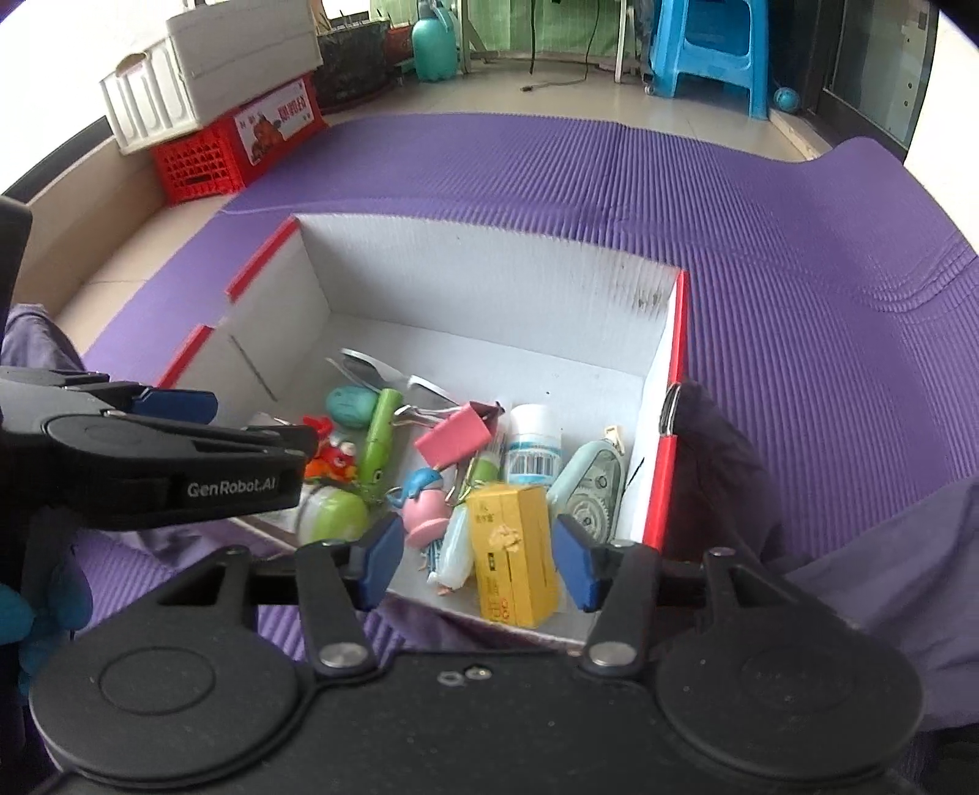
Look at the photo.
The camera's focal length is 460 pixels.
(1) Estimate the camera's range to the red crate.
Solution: around 63.6 cm
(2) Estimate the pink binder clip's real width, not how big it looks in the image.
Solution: around 2.6 cm
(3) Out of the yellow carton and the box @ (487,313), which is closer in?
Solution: the yellow carton
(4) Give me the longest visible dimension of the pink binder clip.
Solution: around 5.7 cm
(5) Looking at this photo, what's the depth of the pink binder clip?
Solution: around 26.8 cm
